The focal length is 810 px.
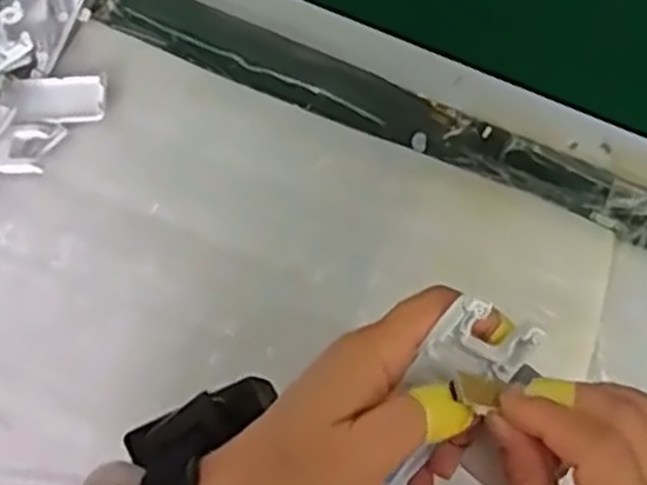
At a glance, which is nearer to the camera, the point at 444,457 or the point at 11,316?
the point at 444,457

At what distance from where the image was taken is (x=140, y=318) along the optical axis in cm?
63.4

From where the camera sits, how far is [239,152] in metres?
0.657

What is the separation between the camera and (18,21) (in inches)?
25.53

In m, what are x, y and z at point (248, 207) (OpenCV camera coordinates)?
(-0.058, -0.029, 0.644)

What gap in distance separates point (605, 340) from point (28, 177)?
45.8cm

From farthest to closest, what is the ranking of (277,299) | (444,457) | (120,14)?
(120,14) > (277,299) > (444,457)

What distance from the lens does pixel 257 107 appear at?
26.16 inches

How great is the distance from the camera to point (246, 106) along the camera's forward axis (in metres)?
0.666

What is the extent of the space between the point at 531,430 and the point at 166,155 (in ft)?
1.401

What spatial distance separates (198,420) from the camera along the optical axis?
38.2 centimetres

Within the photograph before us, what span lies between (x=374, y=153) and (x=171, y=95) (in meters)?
0.176

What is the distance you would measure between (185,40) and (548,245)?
0.346 m

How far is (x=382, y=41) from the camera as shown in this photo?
694 millimetres

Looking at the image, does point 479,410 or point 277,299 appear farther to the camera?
point 277,299

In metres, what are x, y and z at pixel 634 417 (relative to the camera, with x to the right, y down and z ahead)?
(0.117, 0.065, 0.306)

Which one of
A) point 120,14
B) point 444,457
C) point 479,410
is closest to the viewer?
point 479,410

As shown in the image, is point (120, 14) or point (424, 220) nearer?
point (424, 220)

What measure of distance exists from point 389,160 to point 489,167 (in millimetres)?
80

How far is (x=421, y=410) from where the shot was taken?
1.010 feet

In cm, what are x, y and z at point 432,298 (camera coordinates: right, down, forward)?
(4.6, 2.3, 33.8)

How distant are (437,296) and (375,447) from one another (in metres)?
0.068

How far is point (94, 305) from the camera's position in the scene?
25.24 inches
